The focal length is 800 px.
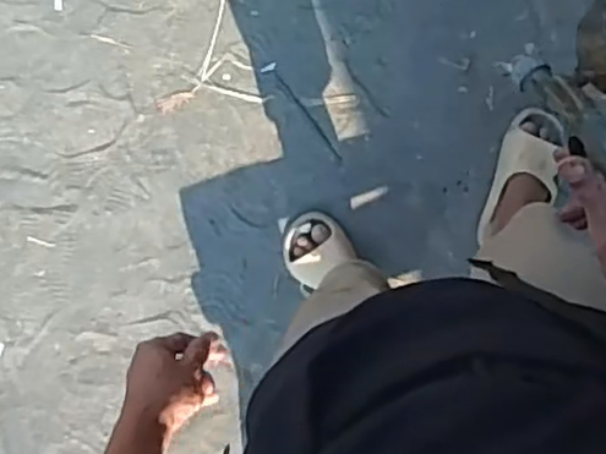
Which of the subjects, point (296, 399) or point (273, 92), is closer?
point (296, 399)

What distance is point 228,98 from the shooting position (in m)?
1.388

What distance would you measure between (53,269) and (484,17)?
0.881 meters

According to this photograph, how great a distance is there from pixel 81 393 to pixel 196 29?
25.88 inches

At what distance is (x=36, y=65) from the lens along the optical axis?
1.369 m

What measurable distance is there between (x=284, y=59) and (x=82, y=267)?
507 millimetres

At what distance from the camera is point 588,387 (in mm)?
417

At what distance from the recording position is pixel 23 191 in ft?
4.593

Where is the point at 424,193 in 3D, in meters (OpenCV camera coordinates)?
(0.215, -0.062, 1.416)

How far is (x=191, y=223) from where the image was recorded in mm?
1417

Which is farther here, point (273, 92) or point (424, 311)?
point (273, 92)

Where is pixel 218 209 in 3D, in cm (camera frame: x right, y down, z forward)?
(-14.9, -3.4, 141.6)

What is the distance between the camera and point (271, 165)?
1410mm

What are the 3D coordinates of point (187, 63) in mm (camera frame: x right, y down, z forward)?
(-204, -291, 1384)

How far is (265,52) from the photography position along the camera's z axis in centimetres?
138.6

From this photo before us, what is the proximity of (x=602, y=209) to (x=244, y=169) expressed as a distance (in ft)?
3.063

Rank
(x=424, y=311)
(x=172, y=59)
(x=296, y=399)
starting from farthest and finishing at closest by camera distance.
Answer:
(x=172, y=59) > (x=424, y=311) > (x=296, y=399)

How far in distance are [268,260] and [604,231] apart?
36.33 inches

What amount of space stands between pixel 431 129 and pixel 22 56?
730 millimetres

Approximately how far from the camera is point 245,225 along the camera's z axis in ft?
4.647

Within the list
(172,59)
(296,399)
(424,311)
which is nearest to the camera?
(296,399)

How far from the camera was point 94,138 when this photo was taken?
1.387 m
